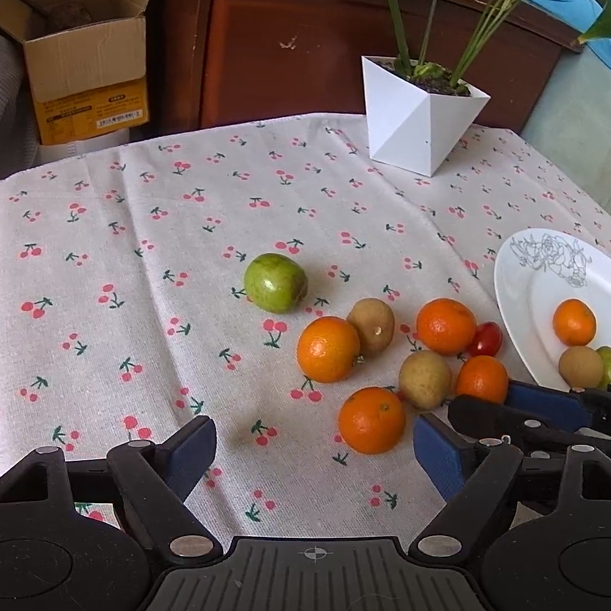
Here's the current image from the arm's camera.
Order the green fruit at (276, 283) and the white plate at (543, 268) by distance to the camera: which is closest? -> the green fruit
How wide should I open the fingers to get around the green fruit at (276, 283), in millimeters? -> ~31 mm
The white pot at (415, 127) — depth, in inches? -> ~12 in
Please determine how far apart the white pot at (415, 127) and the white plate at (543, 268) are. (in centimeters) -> ~15 cm
